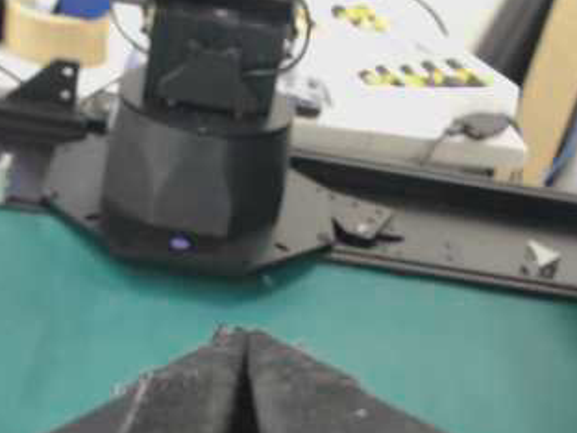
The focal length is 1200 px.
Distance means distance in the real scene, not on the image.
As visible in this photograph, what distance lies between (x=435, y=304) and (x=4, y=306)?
0.284 m

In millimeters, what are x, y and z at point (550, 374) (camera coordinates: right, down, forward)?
(163, 98, 748)

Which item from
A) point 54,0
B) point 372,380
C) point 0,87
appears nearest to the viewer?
point 372,380

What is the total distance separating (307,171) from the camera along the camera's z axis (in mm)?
948

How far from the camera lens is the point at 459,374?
0.728 meters

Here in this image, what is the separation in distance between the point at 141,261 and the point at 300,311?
0.346ft

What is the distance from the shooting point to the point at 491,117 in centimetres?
115.8

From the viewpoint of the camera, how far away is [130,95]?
0.756 metres

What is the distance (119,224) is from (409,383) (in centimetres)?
21.4

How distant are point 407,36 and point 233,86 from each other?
2.191 feet

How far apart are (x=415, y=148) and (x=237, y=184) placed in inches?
14.76

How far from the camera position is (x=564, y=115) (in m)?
2.769

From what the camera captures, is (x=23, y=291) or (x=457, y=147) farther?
(x=457, y=147)

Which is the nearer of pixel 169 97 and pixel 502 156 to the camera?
pixel 169 97

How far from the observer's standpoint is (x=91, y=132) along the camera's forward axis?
0.933 metres

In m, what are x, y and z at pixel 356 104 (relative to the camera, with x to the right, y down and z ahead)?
(0.063, -0.104, 1.139)

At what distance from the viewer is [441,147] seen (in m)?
1.110

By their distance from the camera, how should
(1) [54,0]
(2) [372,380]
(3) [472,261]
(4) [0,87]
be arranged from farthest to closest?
(1) [54,0] → (4) [0,87] → (3) [472,261] → (2) [372,380]

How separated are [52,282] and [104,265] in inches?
1.66

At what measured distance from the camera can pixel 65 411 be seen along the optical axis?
621mm

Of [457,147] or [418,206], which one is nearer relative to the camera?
[418,206]

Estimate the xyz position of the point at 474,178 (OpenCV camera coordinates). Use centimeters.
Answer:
(14.9, -3.0, 97.6)

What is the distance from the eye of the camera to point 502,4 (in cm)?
261.0
